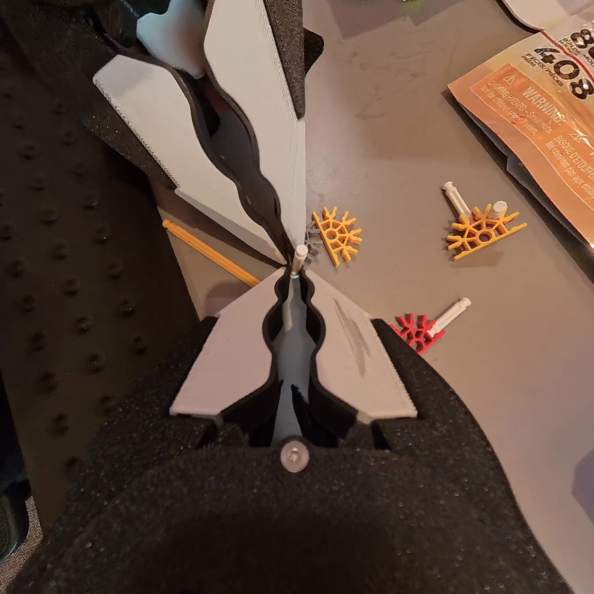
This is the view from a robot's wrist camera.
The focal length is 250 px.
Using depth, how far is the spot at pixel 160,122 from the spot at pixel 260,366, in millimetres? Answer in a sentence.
The real-world distance between the spot at pixel 160,122 and the spot at pixel 260,366 is approximately 98 millimeters.
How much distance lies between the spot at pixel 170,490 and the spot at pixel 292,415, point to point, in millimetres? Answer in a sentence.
In the real scene, the spot at pixel 170,490 and the spot at pixel 292,415 are separated by 105 millimeters, point to point.
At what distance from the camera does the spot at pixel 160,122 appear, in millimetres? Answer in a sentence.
From the lens, the spot at pixel 160,122 is about 95 millimeters away.
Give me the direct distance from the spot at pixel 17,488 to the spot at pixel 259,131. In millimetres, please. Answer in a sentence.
Measured in 3D, the distance from the spot at pixel 17,488 to the spot at pixel 259,131 is 375 millimeters.
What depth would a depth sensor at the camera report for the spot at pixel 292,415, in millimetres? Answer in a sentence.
The spot at pixel 292,415 is at a depth of 143 millimeters.
